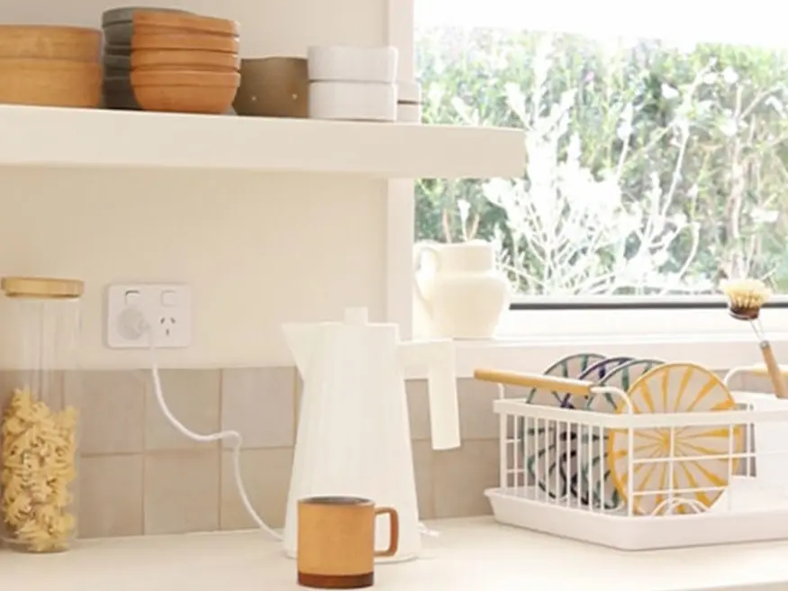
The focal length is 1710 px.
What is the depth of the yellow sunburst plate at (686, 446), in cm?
238.3
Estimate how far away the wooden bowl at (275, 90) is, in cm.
227.1
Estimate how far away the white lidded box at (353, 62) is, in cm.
223.2
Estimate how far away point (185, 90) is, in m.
2.152
